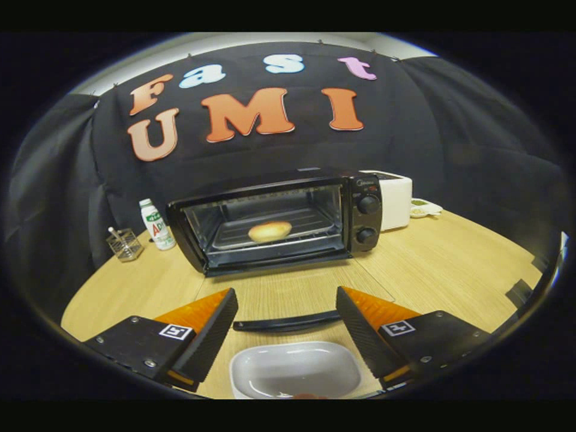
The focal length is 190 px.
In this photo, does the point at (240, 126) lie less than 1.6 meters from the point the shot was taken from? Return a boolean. true
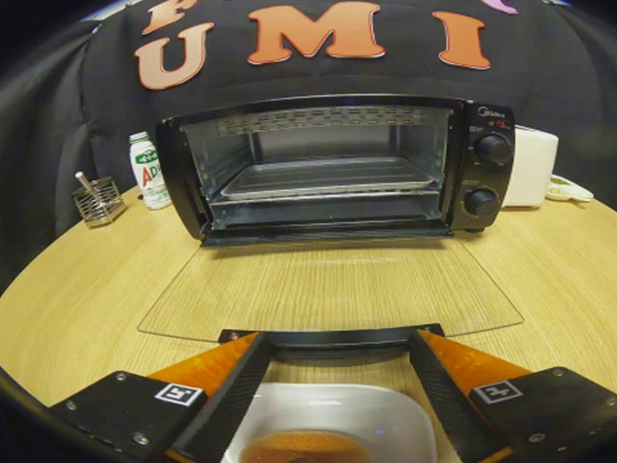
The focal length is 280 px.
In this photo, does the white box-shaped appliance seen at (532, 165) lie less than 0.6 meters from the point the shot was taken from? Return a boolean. true
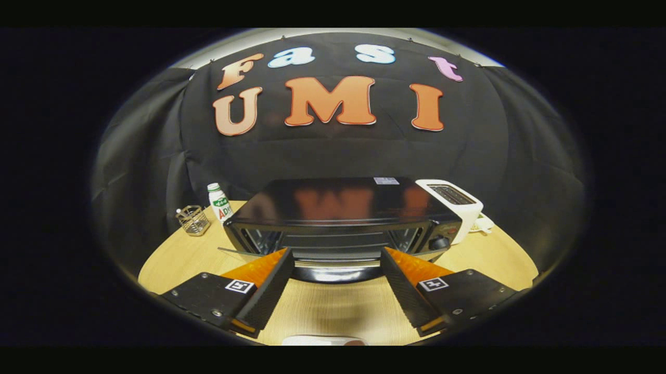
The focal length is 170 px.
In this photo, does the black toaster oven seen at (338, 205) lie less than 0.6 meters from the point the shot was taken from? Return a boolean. true
